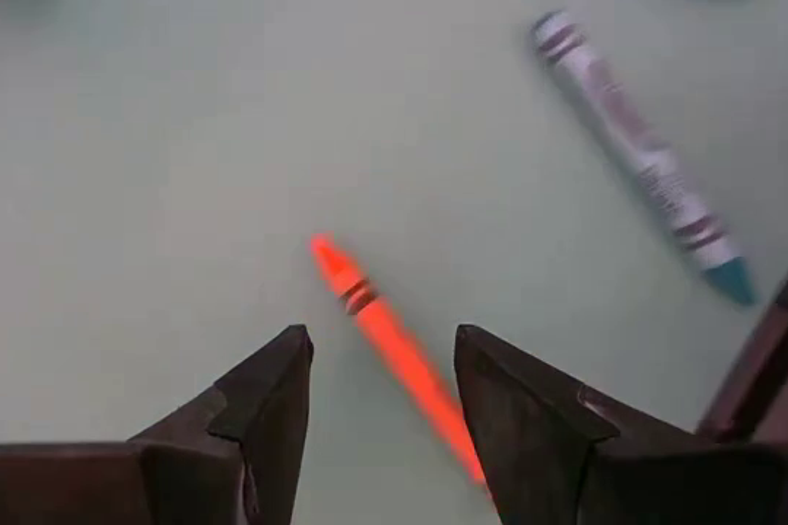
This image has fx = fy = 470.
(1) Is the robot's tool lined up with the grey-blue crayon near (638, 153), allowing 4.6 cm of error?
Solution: No.
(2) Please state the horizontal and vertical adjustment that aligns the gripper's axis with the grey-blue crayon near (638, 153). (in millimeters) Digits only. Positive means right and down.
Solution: [69, -41]
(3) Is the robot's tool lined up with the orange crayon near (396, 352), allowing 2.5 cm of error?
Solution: Yes.
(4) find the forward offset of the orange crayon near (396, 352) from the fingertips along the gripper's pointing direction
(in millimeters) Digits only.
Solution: 14
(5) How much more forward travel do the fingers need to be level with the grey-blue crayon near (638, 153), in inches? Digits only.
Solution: 1.2
